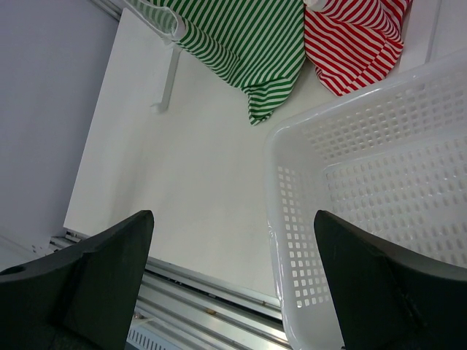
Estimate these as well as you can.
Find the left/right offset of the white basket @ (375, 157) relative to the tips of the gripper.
Right 18.5 centimeters.
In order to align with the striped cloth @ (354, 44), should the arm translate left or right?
Right.
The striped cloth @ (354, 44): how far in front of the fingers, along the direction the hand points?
31.4 centimeters.
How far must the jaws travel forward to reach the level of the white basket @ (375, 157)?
18.0 centimeters.
